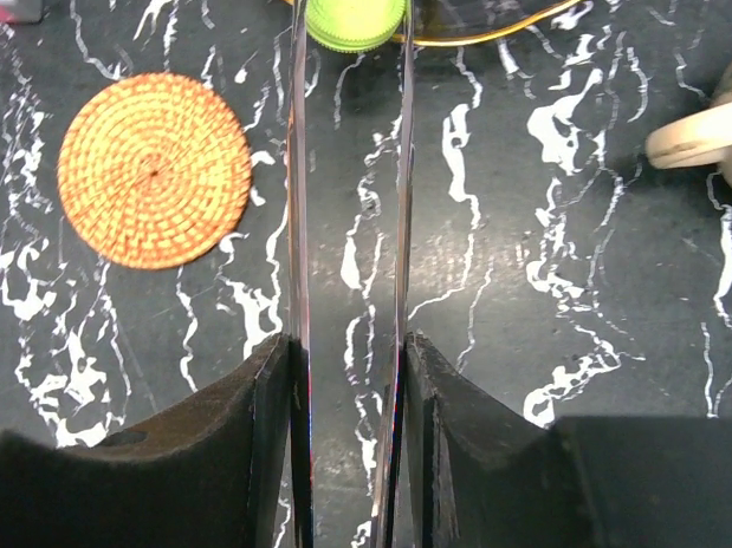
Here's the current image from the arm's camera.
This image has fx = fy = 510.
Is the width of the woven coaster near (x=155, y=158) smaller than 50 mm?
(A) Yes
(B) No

B

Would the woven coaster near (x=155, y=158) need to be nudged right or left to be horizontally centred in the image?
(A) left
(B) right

B

